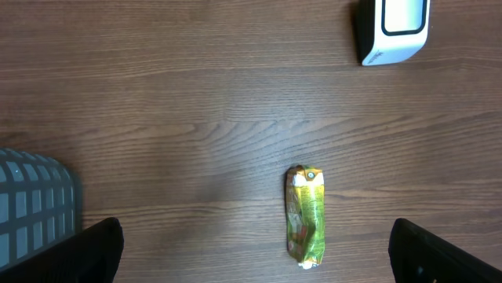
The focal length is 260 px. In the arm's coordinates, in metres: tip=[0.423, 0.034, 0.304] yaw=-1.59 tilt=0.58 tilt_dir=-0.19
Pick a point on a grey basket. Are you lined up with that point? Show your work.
Grey basket: at (41, 189)
Where the gripper would land: (229, 185)
Gap right in the picture ≈ -0.213 m
Gap up in the picture ≈ 0.000 m
Picture right, in the arm's axes = (cos(yaw), sin(yaw)) = (cos(-1.59), sin(-1.59)) = (-0.019, -1.000)
Picture up, in the arm's axes = (-sin(yaw), cos(yaw)) = (1.000, -0.019)
Move = gap right × picture right + gap up × picture up = -0.213 × (-0.019, -1.000) + 0.000 × (1.000, -0.019) = (0.004, 0.213) m
New position = tip + move = (0.423, 0.034) + (0.004, 0.213) = (0.427, 0.247) m
Distance to move = √(0.004² + 0.213²) = 0.213 m
Lined up (within 0.02 m)? 0.213 ≥ 0.02, so no
